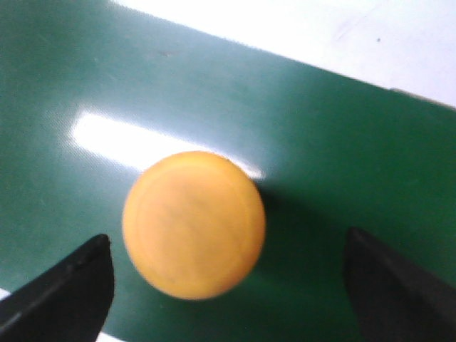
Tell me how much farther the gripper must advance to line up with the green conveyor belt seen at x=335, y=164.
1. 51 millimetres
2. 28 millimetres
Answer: 1. 51 millimetres
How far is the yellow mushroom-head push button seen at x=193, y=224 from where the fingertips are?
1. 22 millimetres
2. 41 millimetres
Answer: 1. 22 millimetres
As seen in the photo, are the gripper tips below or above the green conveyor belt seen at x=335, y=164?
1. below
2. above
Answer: 1. below
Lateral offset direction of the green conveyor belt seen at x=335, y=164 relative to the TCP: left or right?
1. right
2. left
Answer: 1. right
